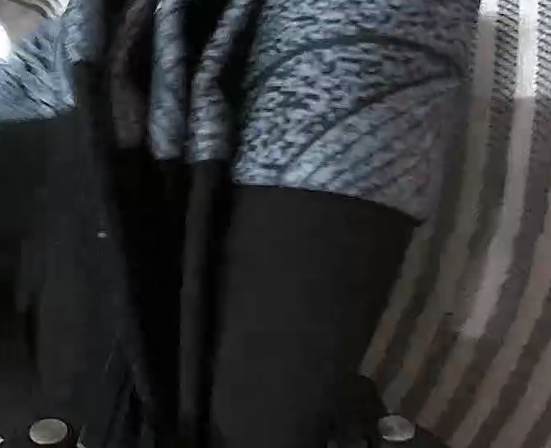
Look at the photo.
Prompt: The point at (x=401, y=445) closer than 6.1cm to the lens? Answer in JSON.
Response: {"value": false}

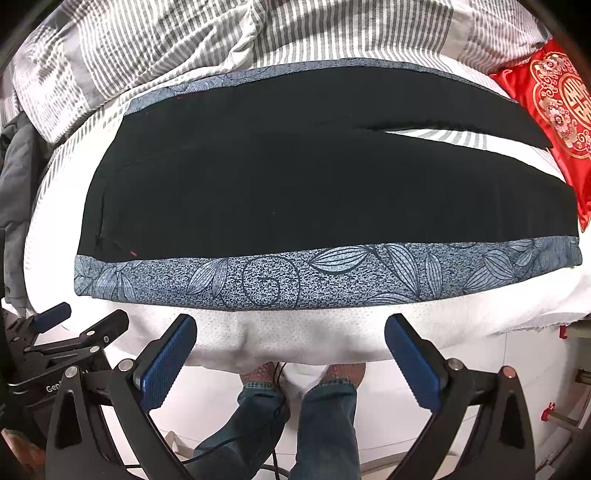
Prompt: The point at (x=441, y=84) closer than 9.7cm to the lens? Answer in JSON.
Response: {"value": false}

